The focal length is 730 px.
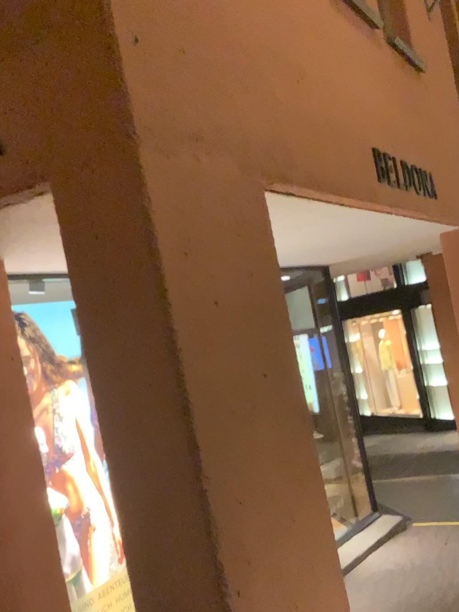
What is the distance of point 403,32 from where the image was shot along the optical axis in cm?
500

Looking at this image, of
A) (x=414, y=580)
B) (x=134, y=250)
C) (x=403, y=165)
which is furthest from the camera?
(x=414, y=580)

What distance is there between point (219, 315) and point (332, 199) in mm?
1367

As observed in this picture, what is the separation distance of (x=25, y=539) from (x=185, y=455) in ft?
4.35

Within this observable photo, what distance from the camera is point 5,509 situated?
272 cm

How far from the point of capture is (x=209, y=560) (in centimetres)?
175

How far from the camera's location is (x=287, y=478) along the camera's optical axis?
2154 mm

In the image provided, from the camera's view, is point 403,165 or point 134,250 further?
point 403,165

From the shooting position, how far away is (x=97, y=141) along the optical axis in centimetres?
182

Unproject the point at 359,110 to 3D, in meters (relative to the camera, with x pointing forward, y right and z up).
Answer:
(3.72, 0.64, 0.97)

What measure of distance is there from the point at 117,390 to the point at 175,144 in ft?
2.22

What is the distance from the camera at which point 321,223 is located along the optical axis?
4.13 meters

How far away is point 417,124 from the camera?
15.9 ft

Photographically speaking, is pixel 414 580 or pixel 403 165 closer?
pixel 403 165

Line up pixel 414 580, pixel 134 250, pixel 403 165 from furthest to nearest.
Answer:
pixel 414 580
pixel 403 165
pixel 134 250

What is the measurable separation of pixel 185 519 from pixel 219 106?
48.7 inches

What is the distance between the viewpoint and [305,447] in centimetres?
229

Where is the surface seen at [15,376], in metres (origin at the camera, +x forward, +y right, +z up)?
(2.92, -0.87, -0.28)

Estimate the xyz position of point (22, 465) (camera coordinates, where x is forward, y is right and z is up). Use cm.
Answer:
(284, -82, -63)

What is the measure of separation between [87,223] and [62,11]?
0.53 m

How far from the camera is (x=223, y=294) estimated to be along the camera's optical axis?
6.72ft

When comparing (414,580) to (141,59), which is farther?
(414,580)

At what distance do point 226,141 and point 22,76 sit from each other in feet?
2.11
